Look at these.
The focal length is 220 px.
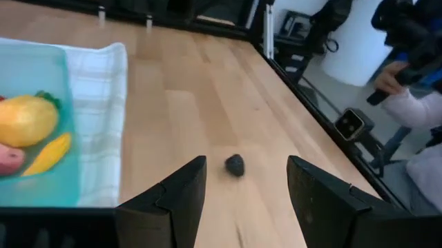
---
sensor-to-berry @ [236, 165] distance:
26.8 centimetres
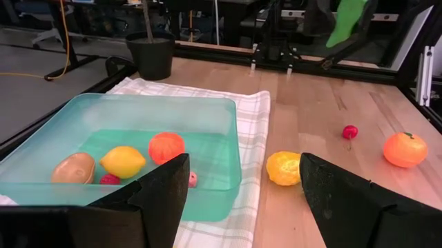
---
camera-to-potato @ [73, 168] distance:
26.1 centimetres
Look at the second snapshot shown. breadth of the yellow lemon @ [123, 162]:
4.7 centimetres
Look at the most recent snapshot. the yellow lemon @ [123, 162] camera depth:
28.2 centimetres
